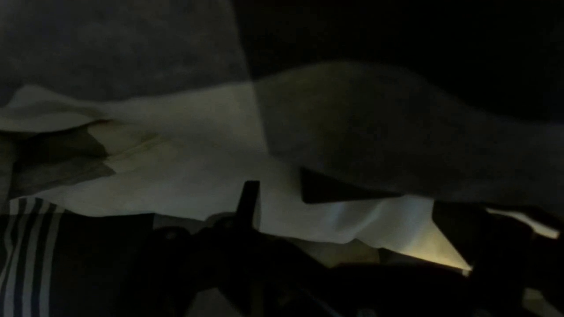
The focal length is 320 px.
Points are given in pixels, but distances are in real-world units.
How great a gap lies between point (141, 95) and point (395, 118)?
52 millimetres

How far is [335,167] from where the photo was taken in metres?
0.081

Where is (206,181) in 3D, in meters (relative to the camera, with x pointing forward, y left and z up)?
(0.180, 0.043, -0.012)

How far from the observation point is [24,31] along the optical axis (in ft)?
0.197

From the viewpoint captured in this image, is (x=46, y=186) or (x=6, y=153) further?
(x=46, y=186)

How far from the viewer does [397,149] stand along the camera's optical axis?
2.75 inches

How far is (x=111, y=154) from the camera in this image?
0.165 meters

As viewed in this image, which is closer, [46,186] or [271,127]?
[271,127]

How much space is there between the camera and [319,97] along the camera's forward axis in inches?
2.64

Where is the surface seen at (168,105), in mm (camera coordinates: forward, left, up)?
(69, 25, 12)

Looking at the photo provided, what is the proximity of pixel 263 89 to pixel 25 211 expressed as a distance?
23.4cm

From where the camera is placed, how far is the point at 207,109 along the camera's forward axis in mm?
69

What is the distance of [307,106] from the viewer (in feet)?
0.225

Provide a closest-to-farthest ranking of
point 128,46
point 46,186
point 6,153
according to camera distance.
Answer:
point 128,46 → point 6,153 → point 46,186

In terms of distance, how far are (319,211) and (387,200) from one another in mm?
40

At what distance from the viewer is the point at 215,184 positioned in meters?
0.180

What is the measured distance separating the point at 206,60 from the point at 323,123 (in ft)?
0.090

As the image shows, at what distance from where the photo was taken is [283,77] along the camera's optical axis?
0.211ft

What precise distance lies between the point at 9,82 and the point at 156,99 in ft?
0.119

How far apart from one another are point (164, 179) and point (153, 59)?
12.8cm

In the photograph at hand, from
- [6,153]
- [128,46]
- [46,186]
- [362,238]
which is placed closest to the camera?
[128,46]

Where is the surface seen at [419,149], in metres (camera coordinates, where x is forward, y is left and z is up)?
(0.067, -0.028, 0.002)
